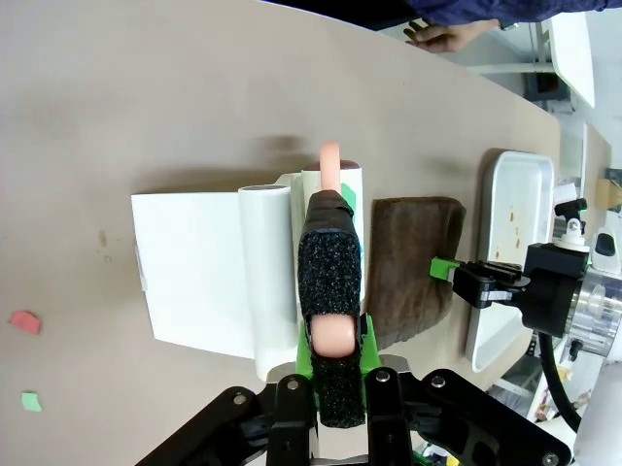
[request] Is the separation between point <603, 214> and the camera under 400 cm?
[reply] yep
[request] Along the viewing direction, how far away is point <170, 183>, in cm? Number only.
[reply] 21.8
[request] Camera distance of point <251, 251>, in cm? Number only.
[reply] 17.1
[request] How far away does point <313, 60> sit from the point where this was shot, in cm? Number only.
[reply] 26.1
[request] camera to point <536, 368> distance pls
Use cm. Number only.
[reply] 222.4
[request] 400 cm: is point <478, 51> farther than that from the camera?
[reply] nope
